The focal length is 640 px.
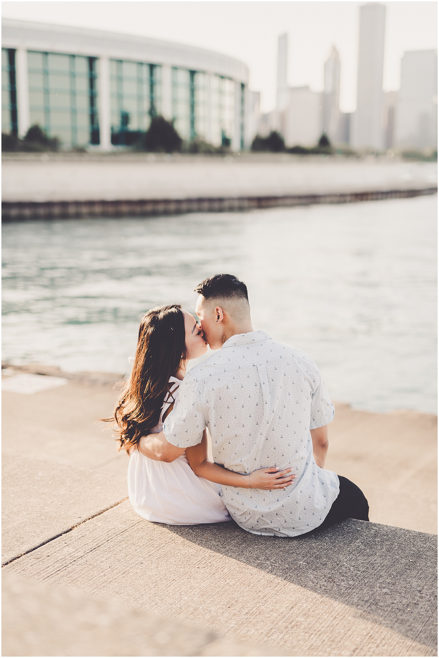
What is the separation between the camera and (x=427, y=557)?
9.21ft

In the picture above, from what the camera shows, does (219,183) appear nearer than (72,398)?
No

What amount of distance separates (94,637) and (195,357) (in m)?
1.21

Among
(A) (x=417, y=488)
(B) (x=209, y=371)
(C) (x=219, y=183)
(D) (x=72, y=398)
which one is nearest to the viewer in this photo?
(B) (x=209, y=371)

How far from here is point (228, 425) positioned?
105 inches

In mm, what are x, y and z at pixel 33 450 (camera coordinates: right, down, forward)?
(-1428, 935, 4930)

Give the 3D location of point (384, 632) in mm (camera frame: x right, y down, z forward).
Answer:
(576, 1063, 2248)

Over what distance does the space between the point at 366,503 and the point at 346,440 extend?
3.11 meters

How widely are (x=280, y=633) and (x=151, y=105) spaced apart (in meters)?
61.0

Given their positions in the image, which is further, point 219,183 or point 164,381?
point 219,183

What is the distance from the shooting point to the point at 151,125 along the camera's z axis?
5303 cm

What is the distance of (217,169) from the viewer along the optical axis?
172ft

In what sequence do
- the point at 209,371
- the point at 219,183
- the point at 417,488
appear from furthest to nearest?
the point at 219,183 → the point at 417,488 → the point at 209,371

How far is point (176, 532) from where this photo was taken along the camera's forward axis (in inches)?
120

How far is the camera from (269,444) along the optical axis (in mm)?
2727

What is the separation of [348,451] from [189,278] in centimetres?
1887

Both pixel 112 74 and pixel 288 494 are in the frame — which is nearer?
pixel 288 494

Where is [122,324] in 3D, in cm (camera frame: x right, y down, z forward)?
(-246, -11, 1638)

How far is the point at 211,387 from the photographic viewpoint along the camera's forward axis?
2.61 meters

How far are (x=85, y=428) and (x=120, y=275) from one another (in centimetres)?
1942

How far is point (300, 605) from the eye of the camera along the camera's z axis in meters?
2.42

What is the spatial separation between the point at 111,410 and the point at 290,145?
62.2 m

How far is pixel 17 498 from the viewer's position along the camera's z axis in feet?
11.2
